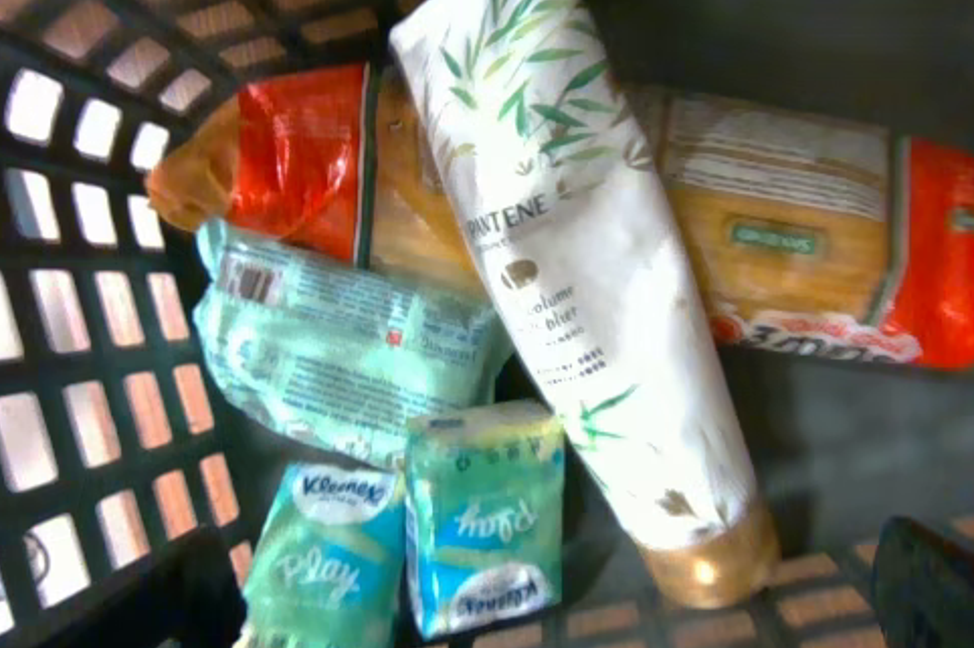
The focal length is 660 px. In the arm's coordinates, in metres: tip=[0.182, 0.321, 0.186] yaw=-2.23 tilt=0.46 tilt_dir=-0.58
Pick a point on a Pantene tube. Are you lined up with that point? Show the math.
Pantene tube: pixel (576, 247)
Going straight down, the gripper lands at: (569, 435)
Gap right in the image ≈ 0.002 m
Gap up in the image ≈ 0.058 m
Image right, in the arm's axes = (cos(yaw), sin(yaw)) = (cos(-2.23), sin(-2.23)) = (-0.612, -0.790)
Image up, in the arm's axes = (-sin(yaw), cos(yaw)) = (0.790, -0.612)
Move = gap right × image right + gap up × image up = 0.002 × (-0.612, -0.790) + 0.058 × (0.790, -0.612) = (0.045, -0.037) m
Target = tip + move = (0.182, 0.321) + (0.045, -0.037) = (0.227, 0.284) m
Distance to move = √(0.045² + (-0.037)²) = 0.058 m
Lined up (within 0.02 m)? 0.058 ≥ 0.02, so no
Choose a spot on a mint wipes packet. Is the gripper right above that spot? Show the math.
Mint wipes packet: pixel (332, 358)
Going straight down, the gripper lands at: (569, 435)
Gap right in the image ≈ -0.084 m
Gap up in the image ≈ 0.023 m
Image right, in the arm's axes = (cos(yaw), sin(yaw)) = (cos(-2.23), sin(-2.23)) = (-0.612, -0.790)
Image up, in the arm's axes = (-sin(yaw), cos(yaw)) = (0.790, -0.612)
Move = gap right × image right + gap up × image up = -0.084 × (-0.612, -0.790) + 0.023 × (0.790, -0.612) = (0.070, 0.052) m
Target = tip + move = (0.182, 0.321) + (0.070, 0.052) = (0.252, 0.373) m
Distance to move = √(0.070² + 0.052²) = 0.087 m
Lined up (within 0.02 m)? 0.087 ≥ 0.02, so no
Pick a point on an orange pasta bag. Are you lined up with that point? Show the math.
Orange pasta bag: pixel (859, 227)
Going straight down, the gripper lands at: (569, 435)
Gap right in the image ≈ 0.092 m
Gap up in the image ≈ 0.067 m
Image right, in the arm's axes = (cos(yaw), sin(yaw)) = (cos(-2.23), sin(-2.23)) = (-0.612, -0.790)
Image up, in the arm's axes = (-sin(yaw), cos(yaw)) = (0.790, -0.612)
Move = gap right × image right + gap up × image up = 0.092 × (-0.612, -0.790) + 0.067 × (0.790, -0.612) = (-0.003, -0.114) m
Target = tip + move = (0.182, 0.321) + (-0.003, -0.114) = (0.179, 0.207) m
Distance to move = √((-0.003)² + (-0.114)²) = 0.114 m
Lined up (within 0.02 m)? 0.114 ≥ 0.02, so no
